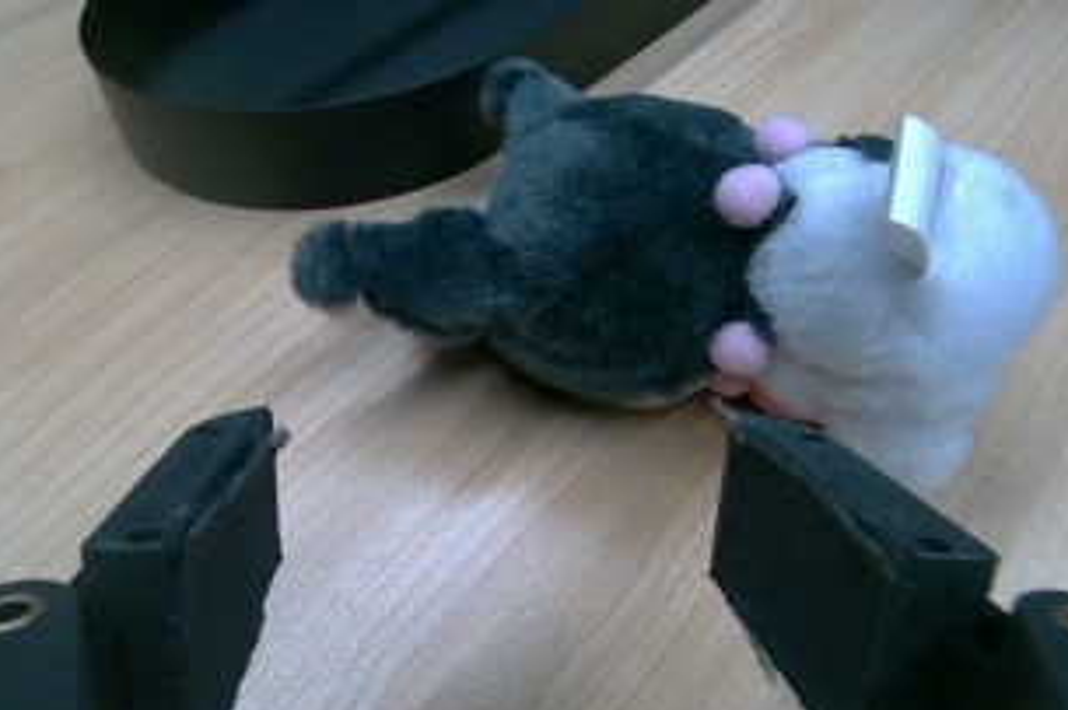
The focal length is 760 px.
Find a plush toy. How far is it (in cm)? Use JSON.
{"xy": [691, 253], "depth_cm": 13.2}
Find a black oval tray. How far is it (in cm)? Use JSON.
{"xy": [309, 61], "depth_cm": 26.1}
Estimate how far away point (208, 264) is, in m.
0.206
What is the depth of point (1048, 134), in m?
0.206
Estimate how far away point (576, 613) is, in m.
0.137
